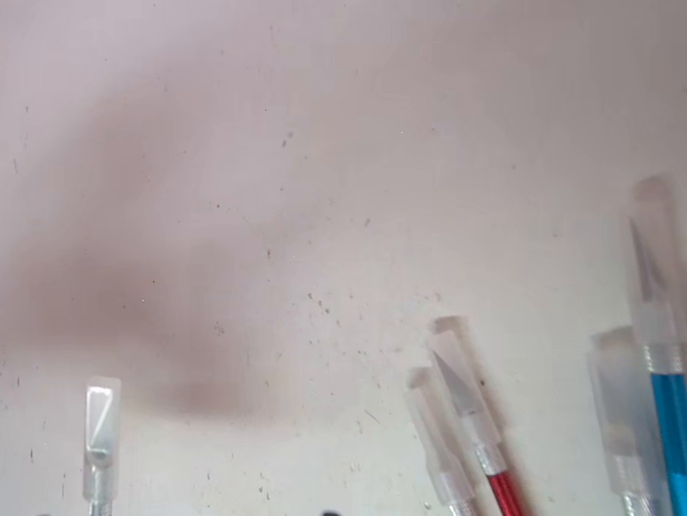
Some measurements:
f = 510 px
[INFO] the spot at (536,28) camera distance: 22.4 centimeters.
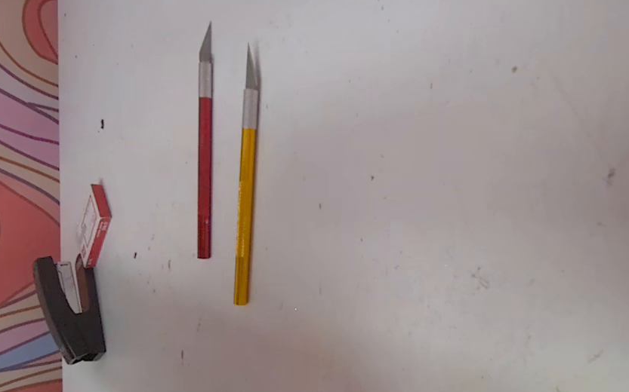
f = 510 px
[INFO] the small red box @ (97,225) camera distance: 48.1 centimeters.
